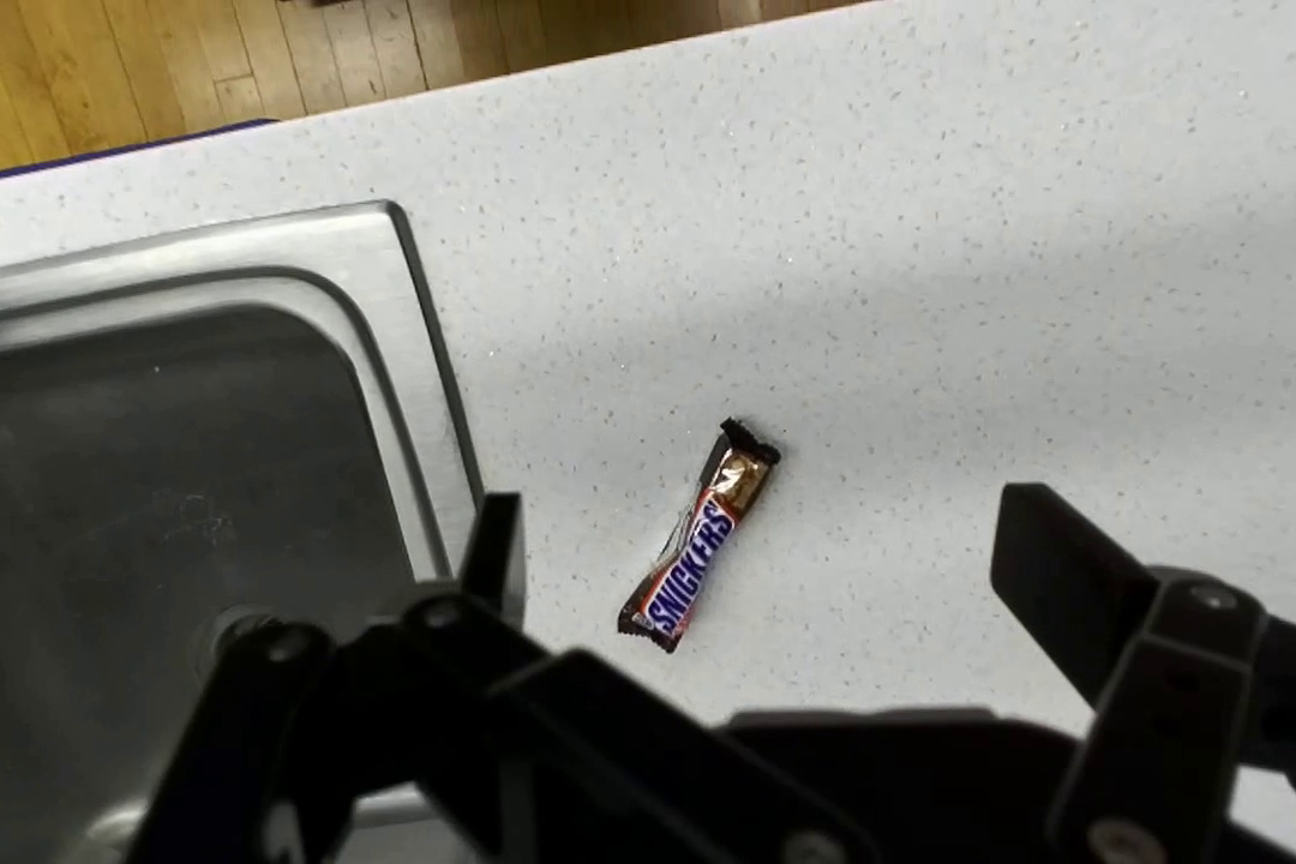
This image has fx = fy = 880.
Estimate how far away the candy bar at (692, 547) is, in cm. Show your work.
True size ~ 12.3 cm
Edges: (645, 636), (754, 435)
Size in pixels = sqrt((754 - 645)**2 + (636 - 435)**2) = 229 px
Depth = focal length * true size / size in pixels = 880 * 12.3 / 229 = 47.3 cm
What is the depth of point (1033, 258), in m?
0.412
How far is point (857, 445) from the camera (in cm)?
44.6
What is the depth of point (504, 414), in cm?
44.8
